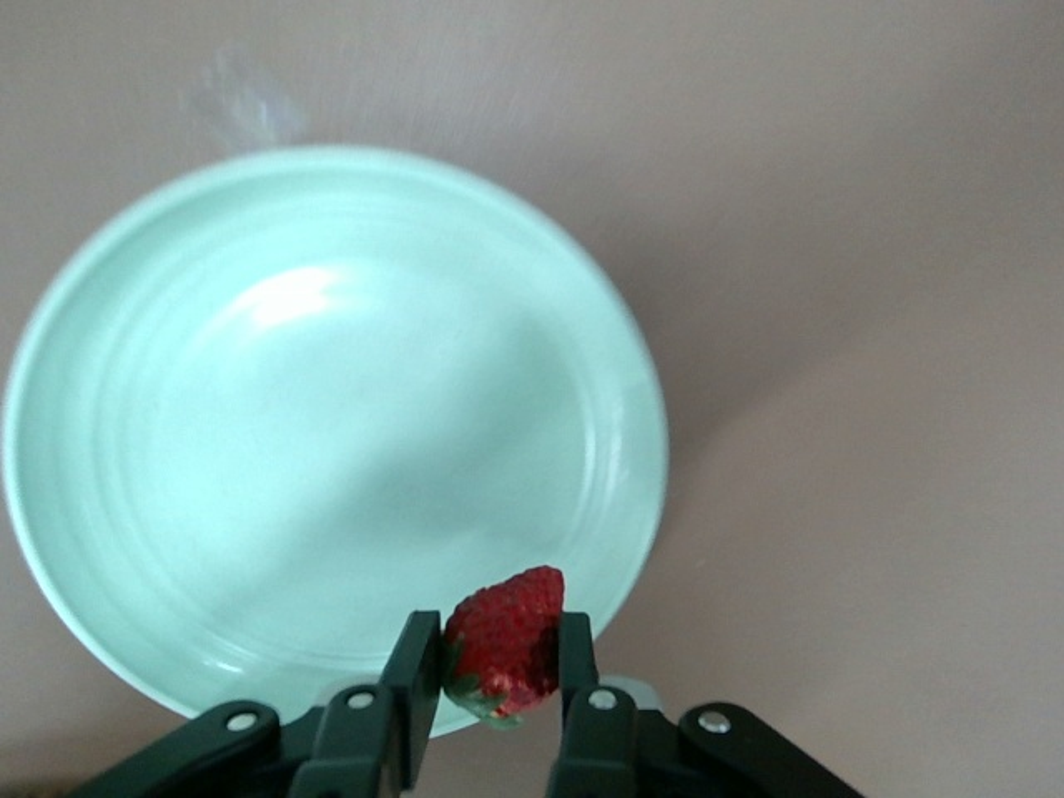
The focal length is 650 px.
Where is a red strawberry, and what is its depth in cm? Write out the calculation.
Pixel: (506, 640)
Edge pixels: (496, 720), (507, 579)
Size in the image = √((507 − 496)² + (720 − 579)²) = 141 px
Actual size ≈ 3.3 cm
Distance from the camera = focal length × actual size / size in the image = 650 × 3.3 / 141 = 15.2 cm
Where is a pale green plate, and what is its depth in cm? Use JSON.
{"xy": [333, 414], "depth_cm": 21.4}
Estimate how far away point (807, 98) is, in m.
0.22
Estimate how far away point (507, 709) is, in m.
0.15
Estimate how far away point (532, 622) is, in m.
0.15
